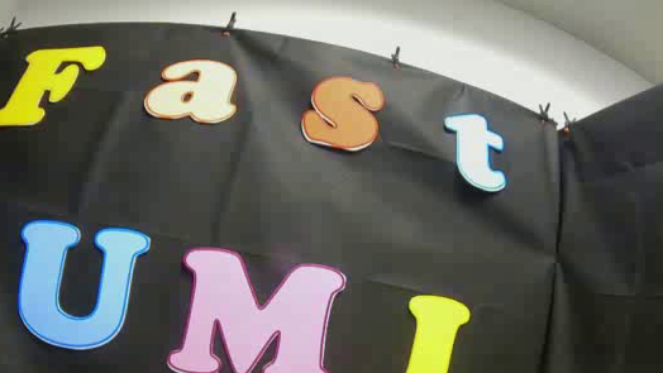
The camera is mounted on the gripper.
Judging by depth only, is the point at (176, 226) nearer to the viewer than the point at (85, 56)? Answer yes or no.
Yes
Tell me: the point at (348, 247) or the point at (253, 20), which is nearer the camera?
The point at (348, 247)
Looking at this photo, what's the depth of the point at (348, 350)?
0.873 m
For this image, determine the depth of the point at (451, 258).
1.033 m
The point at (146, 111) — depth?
1.024 m
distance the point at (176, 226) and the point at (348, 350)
0.519 m
